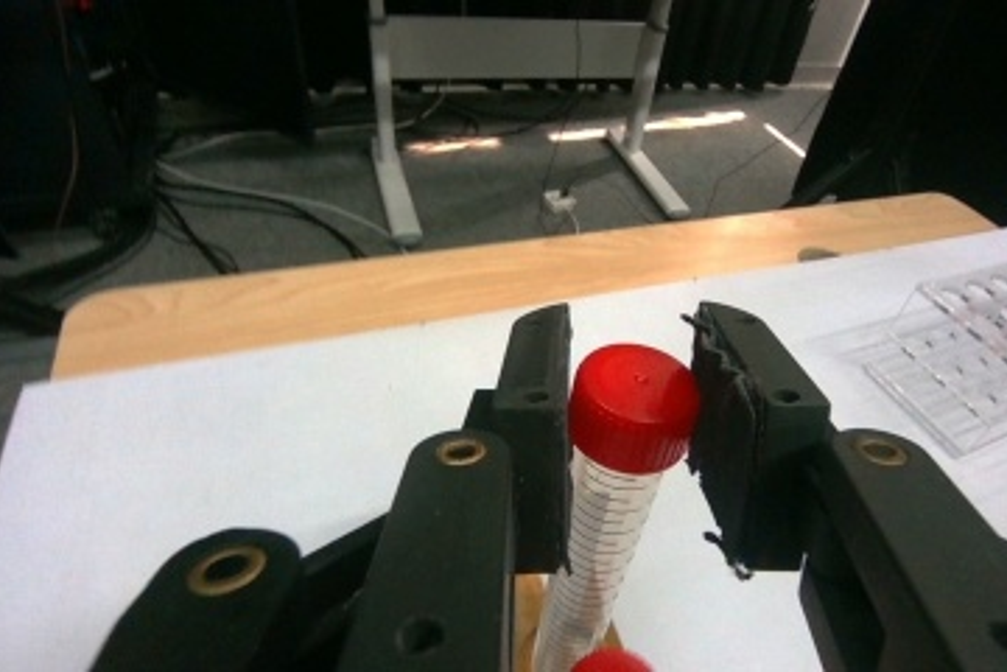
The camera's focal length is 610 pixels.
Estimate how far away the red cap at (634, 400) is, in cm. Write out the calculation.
True size ≈ 2.1 cm
Endpoints: (614, 469), (651, 348)
Size in pixels = √((651 − 614)² + (469 − 348)²) = 127 px
Depth = focal length × true size ÷ size in pixels = 610 × 2.1 ÷ 127 = 10.1 cm
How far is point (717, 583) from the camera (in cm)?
27.8
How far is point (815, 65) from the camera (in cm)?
262.2
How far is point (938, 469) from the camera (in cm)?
6.8
